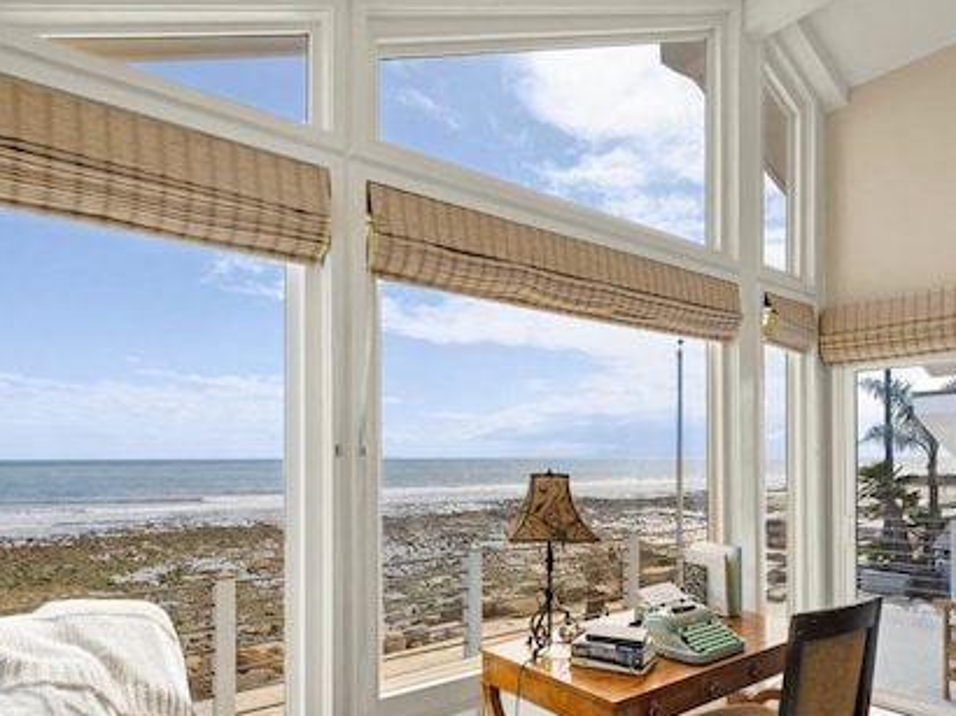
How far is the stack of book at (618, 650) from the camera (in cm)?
201.8
